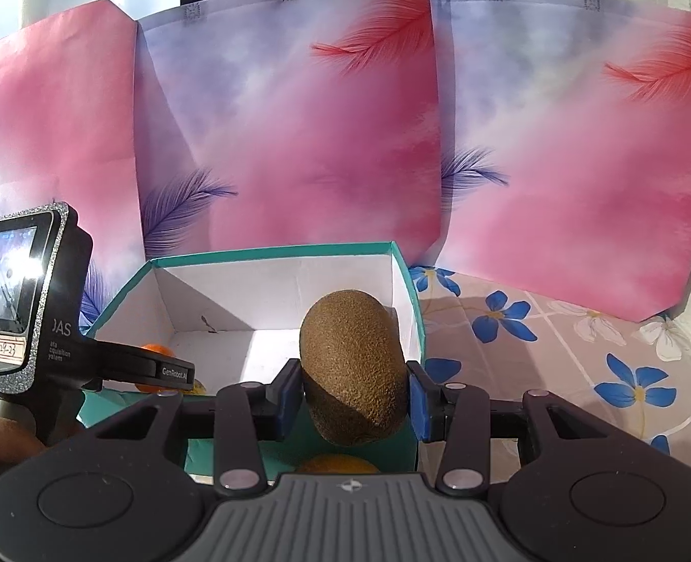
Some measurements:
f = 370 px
From the viewpoint of this shot, is the point at x=149, y=220 under 0.2 metres away? Answer yes or no. Answer: No.
Please tell me the depth of the point at x=645, y=365 as seen from the camera. Answer in metres. Leave out the unit. Answer: 0.329
From where this photo was taken, how far away is the point at x=167, y=140 (metres)? Leave out the unit. Answer: 0.423
closest to cam between the point at x=96, y=432 and the point at x=561, y=270? Answer: point at x=96, y=432
what is distance of the point at x=92, y=186 to the camera
Answer in metres. Leave out the unit. Answer: 0.407
Taking depth into account, what's the distance between the point at x=645, y=365 and the point at x=561, y=270 (metres)? Leave out the unit. Answer: 0.170
How far does the point at x=525, y=172 lie from the point of view of this shot (metres)? Leave out the unit. Answer: 0.429
